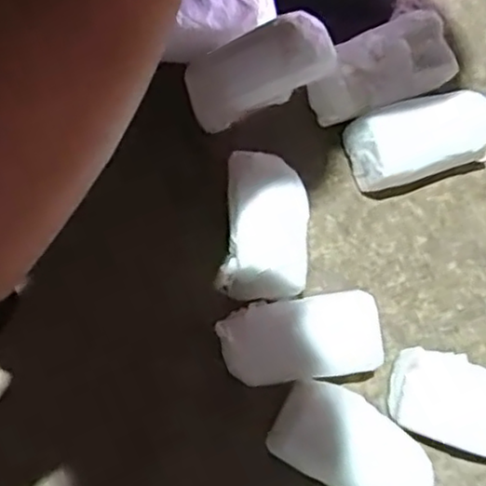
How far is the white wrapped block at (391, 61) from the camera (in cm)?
56.0
